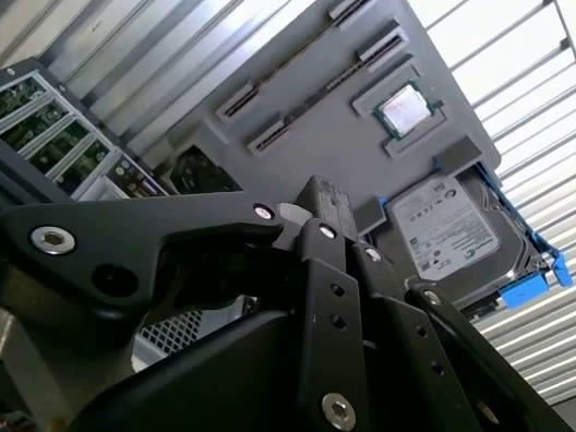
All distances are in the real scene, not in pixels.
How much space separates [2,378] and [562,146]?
42.7cm

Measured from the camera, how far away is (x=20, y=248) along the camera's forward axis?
65mm

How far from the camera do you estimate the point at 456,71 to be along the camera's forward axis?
338mm

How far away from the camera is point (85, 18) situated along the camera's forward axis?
322 millimetres

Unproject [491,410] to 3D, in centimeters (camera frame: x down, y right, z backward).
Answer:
(4.0, 4.2, -8.6)

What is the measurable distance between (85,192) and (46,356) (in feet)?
0.881

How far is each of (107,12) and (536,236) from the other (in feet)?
1.101

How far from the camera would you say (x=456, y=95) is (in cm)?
34.2

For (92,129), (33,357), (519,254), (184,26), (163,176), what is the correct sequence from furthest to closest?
1. (163,176)
2. (92,129)
3. (184,26)
4. (519,254)
5. (33,357)

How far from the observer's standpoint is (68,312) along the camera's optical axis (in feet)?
0.209

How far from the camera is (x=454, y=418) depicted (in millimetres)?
69

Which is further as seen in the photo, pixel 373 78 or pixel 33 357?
pixel 373 78

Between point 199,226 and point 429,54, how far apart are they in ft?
0.964

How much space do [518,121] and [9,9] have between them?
0.409 metres

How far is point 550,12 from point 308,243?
32.4 centimetres

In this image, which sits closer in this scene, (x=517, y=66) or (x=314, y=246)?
(x=314, y=246)

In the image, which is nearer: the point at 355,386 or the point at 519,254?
the point at 355,386

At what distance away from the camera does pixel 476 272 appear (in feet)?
0.905

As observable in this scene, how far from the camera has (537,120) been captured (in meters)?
0.359

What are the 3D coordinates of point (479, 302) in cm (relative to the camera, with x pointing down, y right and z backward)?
(5.5, 12.1, -26.7)

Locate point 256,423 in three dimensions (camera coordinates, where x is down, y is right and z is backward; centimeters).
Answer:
(3.1, -0.5, -6.5)

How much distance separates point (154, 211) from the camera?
3.54 inches

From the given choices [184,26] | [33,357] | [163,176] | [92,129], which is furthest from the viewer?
[163,176]
